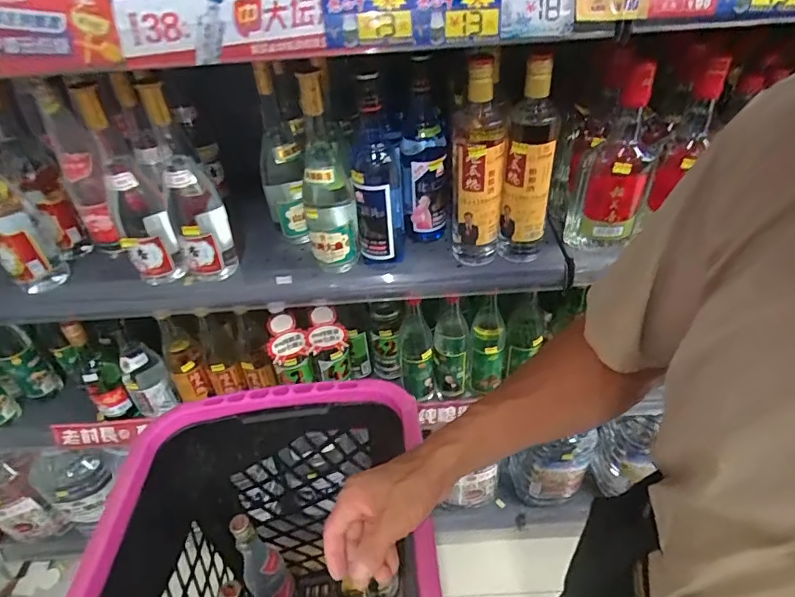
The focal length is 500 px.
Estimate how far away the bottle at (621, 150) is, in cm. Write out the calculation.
Opposite edges: (646, 60), (591, 249)
Real span ≈ 25.8 cm
Span in pixels = √((646 - 591)² + (249 - 60)²) = 197 px
Depth = focal length × real span / span in pixels = 500 × 25.8 / 197 = 65.5 cm
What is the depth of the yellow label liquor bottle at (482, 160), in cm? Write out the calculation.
Opposite edges: (479, 54), (478, 266)
Real span ≈ 27.4 cm
Span in pixels = √((479 - 478)² + (266 - 54)²) = 212 px
Depth = focal length × real span / span in pixels = 500 × 27.4 / 212 = 64.6 cm
